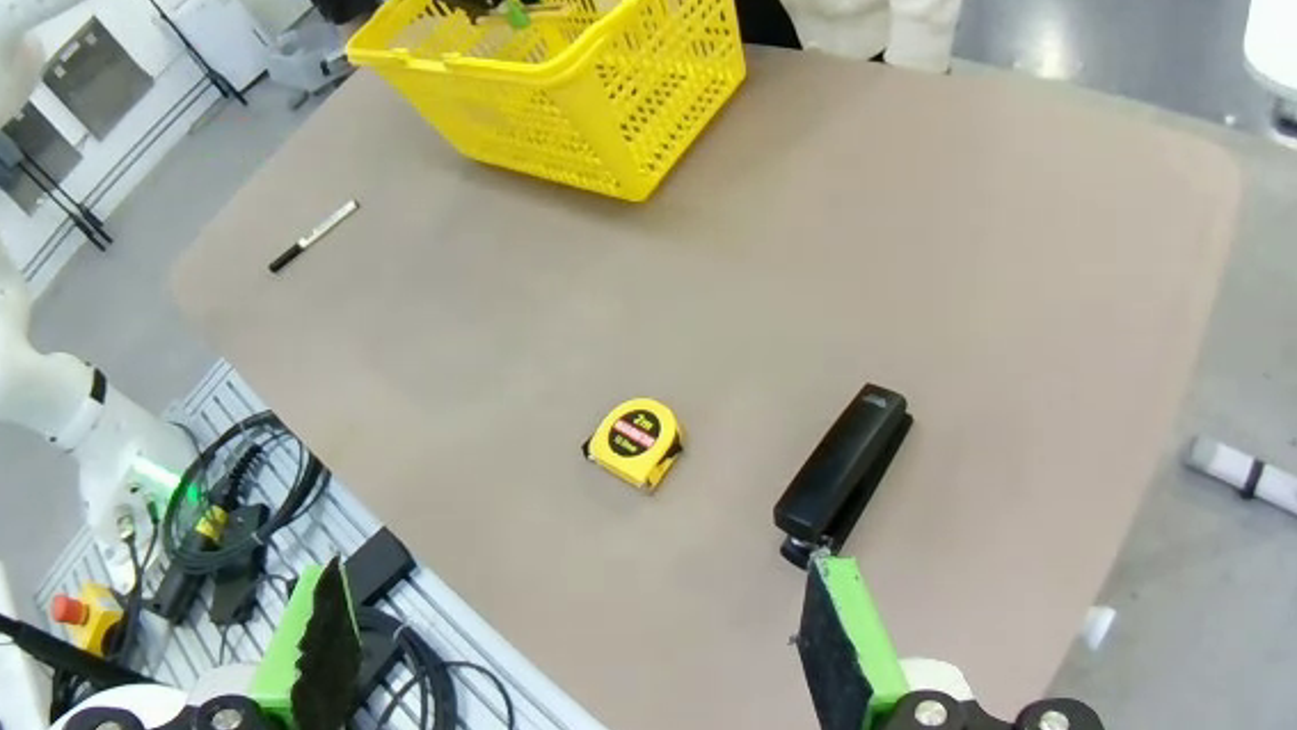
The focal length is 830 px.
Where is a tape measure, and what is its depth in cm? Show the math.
Pixel: (637, 442)
Endpoints: (614, 474), (663, 405)
Apparent size = √((663 − 614)² + (474 − 405)²) = 85 px
True size ≈ 5.9 cm
Depth = focal length × true size / apparent size = 830 × 5.9 / 85 = 57.6 cm
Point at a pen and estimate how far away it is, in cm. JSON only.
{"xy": [280, 264], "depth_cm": 98.2}
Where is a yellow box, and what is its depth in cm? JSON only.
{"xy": [591, 99], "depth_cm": 63.2}
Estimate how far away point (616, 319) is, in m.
0.677
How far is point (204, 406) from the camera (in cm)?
114.0
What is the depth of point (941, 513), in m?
0.459
